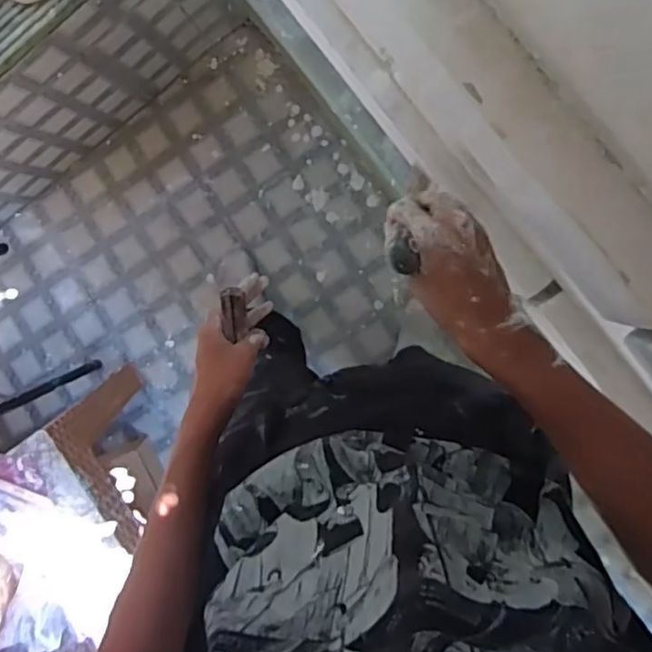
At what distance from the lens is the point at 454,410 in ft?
1.80

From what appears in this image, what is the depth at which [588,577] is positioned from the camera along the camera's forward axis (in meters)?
0.37

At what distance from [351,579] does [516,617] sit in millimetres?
99

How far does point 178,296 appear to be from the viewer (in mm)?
1486

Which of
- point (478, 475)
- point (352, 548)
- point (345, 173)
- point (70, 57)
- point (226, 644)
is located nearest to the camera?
point (226, 644)

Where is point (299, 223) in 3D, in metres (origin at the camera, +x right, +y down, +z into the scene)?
(-0.066, -0.250, 1.467)

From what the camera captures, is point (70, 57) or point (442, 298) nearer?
point (442, 298)

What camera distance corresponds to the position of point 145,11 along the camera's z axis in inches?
42.20

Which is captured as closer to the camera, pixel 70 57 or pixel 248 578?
pixel 248 578

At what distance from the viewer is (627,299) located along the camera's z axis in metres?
0.40

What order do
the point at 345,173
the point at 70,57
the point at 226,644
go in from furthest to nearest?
1. the point at 345,173
2. the point at 70,57
3. the point at 226,644

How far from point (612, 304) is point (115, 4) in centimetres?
95.1

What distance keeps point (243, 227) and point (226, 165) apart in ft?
0.52

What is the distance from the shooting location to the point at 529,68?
1.253 ft

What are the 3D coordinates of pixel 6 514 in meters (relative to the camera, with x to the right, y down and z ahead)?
(-0.577, 0.336, 1.105)

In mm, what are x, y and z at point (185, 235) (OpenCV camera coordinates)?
(-344, -225, 1468)

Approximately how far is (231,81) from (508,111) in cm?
119.5

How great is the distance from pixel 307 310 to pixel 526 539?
3.656ft

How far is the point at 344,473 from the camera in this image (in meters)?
0.47

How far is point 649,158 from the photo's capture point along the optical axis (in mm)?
354

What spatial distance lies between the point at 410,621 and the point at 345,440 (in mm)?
176

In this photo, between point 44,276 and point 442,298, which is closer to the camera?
point 442,298

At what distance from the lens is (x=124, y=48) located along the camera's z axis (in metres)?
1.13
